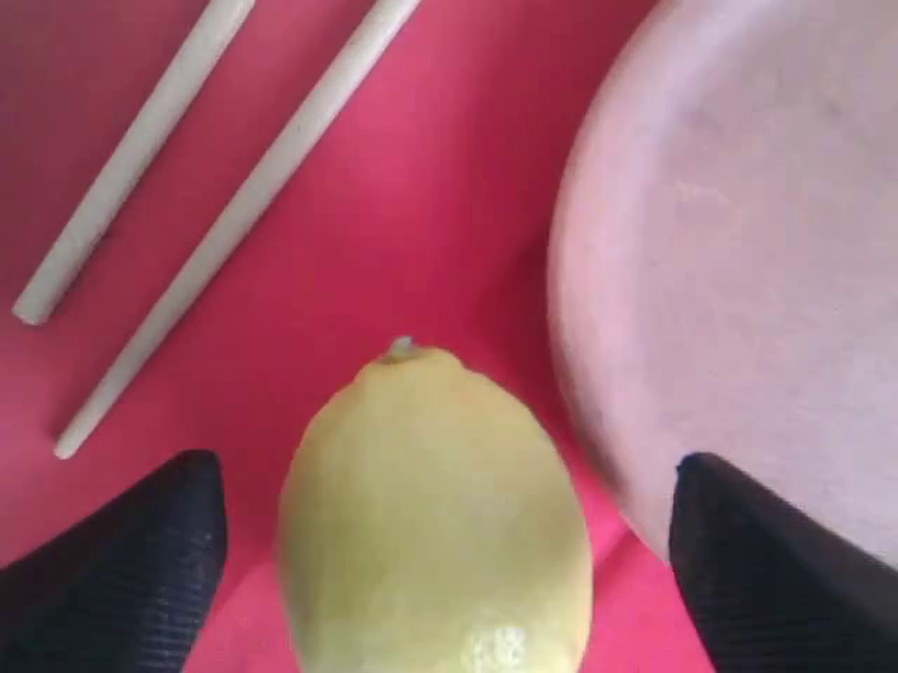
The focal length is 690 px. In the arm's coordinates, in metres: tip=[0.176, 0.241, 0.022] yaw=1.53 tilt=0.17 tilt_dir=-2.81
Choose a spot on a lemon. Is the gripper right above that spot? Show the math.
Lemon: pixel (435, 519)
Going straight down, the gripper lands at: (455, 503)
Gap right in the picture ≈ -0.002 m
Gap up in the picture ≈ 0.005 m (as if seen from straight overhead; perspective puts the point's pixel below the landing spot)
Picture right, in the arm's axes = (cos(yaw), sin(yaw)) = (cos(1.53), sin(1.53)) = (0.041, 0.999)
Picture up, in the arm's axes = (-sin(yaw), cos(yaw)) = (-0.999, 0.041)
Move = gap right · picture right + gap up · picture up = -0.002 · (0.041, 0.999) + 0.005 · (-0.999, 0.041) = (-0.005, -0.002) m
Target = tip + move = (0.176, 0.241) + (-0.005, -0.002) = (0.171, 0.239) m
Distance to move = √((-0.005)² + (-0.002)²) = 0.005 m
Lined up (within 0.02 m)? 0.005 < 0.02, so yes
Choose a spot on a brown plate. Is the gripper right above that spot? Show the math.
Brown plate: pixel (744, 253)
Going straight down, the gripper lands at: (455, 503)
Gap right in the picture ≈ 0.055 m
Gap up in the picture ≈ 0.041 m
Picture right, in the arm's axes = (cos(yaw), sin(yaw)) = (cos(1.53), sin(1.53)) = (0.041, 0.999)
Picture up, in the arm's axes = (-sin(yaw), cos(yaw)) = (-0.999, 0.041)
Move = gap right · picture right + gap up · picture up = 0.055 · (0.041, 0.999) + 0.041 · (-0.999, 0.041) = (-0.039, 0.057) m
Target = tip + move = (0.176, 0.241) + (-0.039, 0.057) = (0.137, 0.298) m
Distance to move = √((-0.039)² + 0.057²) = 0.069 m
Lined up (within 0.02 m)? 0.069 ≥ 0.02, so no
